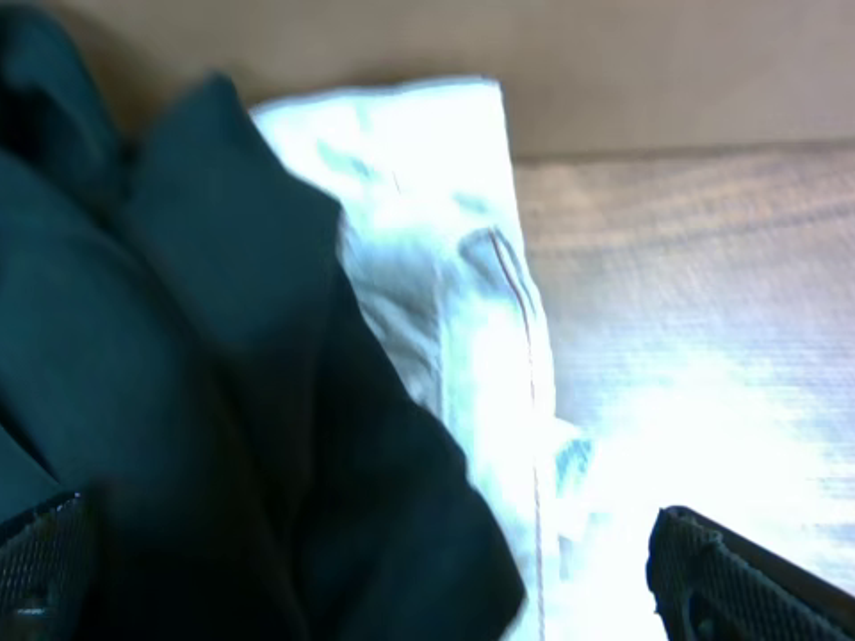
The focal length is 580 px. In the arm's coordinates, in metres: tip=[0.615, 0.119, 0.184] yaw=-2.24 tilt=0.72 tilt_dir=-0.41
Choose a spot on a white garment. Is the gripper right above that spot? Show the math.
White garment: at (464, 267)
Spot straight below the gripper: (423, 500)
Gap right in the picture ≈ 0.012 m
Gap up in the picture ≈ 0.072 m
Picture right, in the arm's axes = (cos(yaw), sin(yaw)) = (cos(-2.24), sin(-2.24)) = (-0.620, -0.784)
Picture up, in the arm's axes = (-sin(yaw), cos(yaw)) = (0.784, -0.620)
Move = gap right × picture right + gap up × picture up = 0.012 × (-0.620, -0.784) + 0.072 × (0.784, -0.620) = (0.049, -0.054) m
New position = tip + move = (0.615, 0.119) + (0.049, -0.054) = (0.664, 0.065) m
Length of the move = √(0.049² + (-0.054)²) = 0.073 m
Lined up (within 0.02 m)? 0.073 ≥ 0.02, so no
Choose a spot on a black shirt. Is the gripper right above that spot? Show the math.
Black shirt: at (73, 358)
Spot straight below the gripper: (423, 500)
Gap right in the picture ≈ -0.082 m
Gap up in the picture ≈ 0.035 m
Picture right, in the arm's axes = (cos(yaw), sin(yaw)) = (cos(-2.24), sin(-2.24)) = (-0.620, -0.784)
Picture up, in the arm's axes = (-sin(yaw), cos(yaw)) = (0.784, -0.620)
Move = gap right × picture right + gap up × picture up = -0.082 × (-0.620, -0.784) + 0.035 × (0.784, -0.620) = (0.078, 0.043) m
New position = tip + move = (0.615, 0.119) + (0.078, 0.043) = (0.693, 0.162) m
Length of the move = √(0.078² + 0.043²) = 0.089 m
Lined up (within 0.02 m)? 0.089 ≥ 0.02, so no
